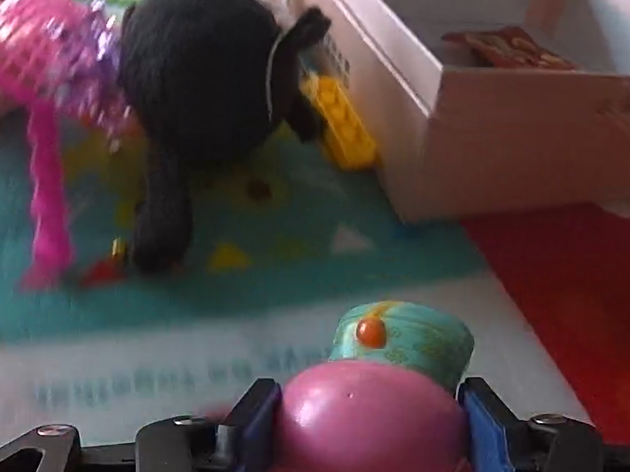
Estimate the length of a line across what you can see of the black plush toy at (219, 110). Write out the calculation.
Actual size: about 7.3 cm
Opposite edges: (132, 115), (311, 105)
Apparent size = sqrt((311 - 132)^2 + (115 - 105)^2) = 179 px
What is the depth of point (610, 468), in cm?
8.8
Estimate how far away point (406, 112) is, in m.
0.230
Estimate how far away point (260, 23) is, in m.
0.229
